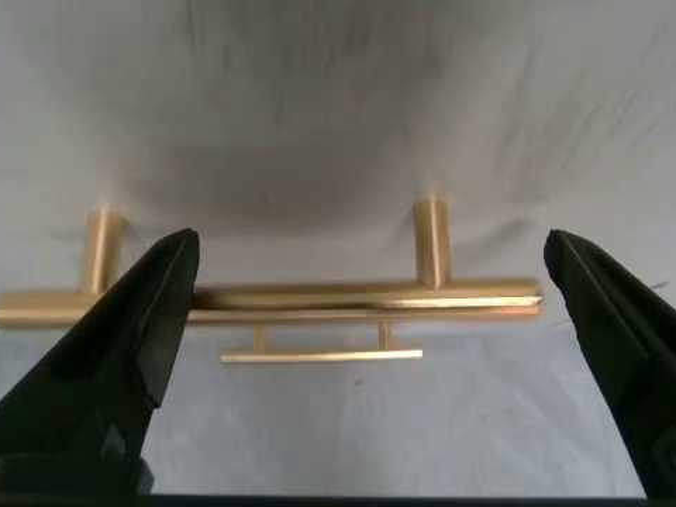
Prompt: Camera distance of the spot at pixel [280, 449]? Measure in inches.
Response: Around 19.1 in

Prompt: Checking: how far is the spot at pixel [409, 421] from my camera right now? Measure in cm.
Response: Around 48.4 cm

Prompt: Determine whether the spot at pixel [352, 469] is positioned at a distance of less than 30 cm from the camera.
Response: Nope

